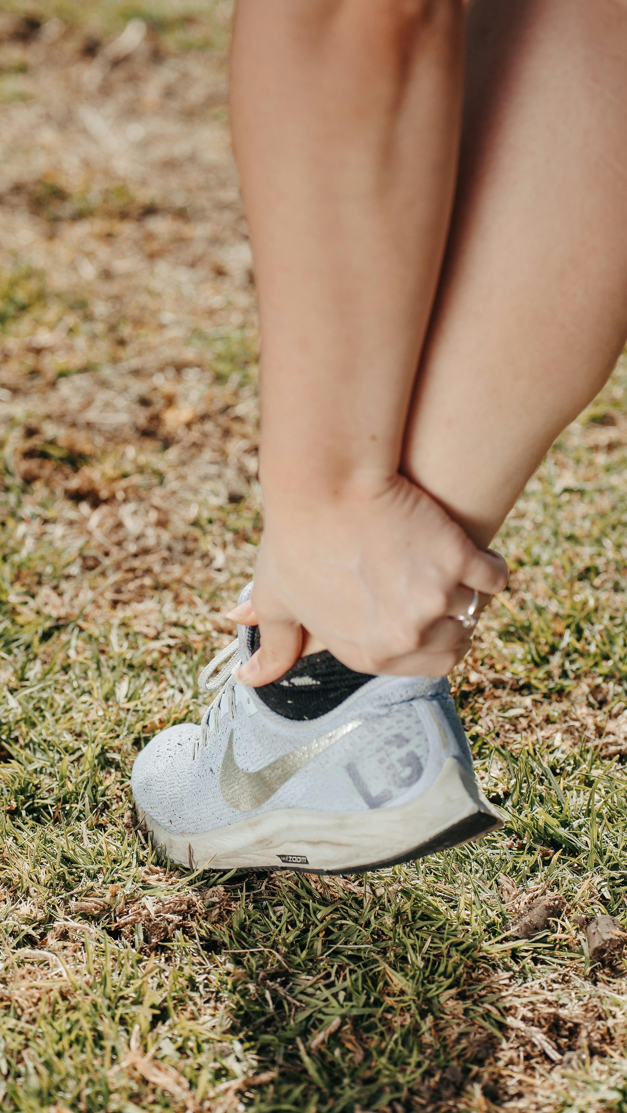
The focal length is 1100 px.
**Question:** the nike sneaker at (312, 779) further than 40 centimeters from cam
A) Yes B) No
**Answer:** A)

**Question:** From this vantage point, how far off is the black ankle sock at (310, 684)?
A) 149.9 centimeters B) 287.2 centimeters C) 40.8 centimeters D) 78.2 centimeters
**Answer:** D)

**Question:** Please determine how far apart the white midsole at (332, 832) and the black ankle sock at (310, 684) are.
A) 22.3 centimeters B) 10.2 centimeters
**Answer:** B)

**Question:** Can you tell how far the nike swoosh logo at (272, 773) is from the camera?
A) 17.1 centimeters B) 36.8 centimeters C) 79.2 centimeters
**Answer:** C)

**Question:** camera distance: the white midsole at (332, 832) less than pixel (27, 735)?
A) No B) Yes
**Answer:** B)

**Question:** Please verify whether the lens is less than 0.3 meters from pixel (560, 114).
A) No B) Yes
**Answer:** A)

